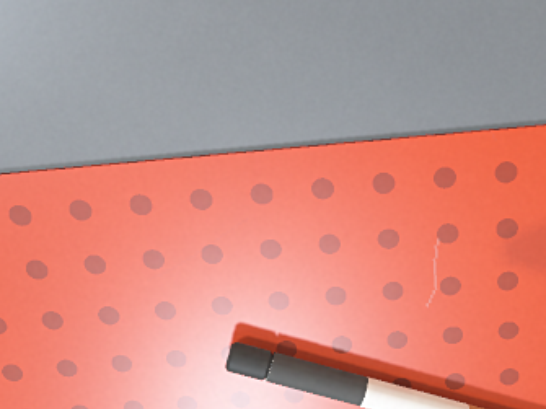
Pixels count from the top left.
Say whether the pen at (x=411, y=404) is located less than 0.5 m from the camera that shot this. Yep
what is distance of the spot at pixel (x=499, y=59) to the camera 0.187 m
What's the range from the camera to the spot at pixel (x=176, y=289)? 0.218 m
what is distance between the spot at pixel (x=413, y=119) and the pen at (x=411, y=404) 0.081 m
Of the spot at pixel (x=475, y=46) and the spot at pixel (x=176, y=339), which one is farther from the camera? The spot at pixel (x=176, y=339)
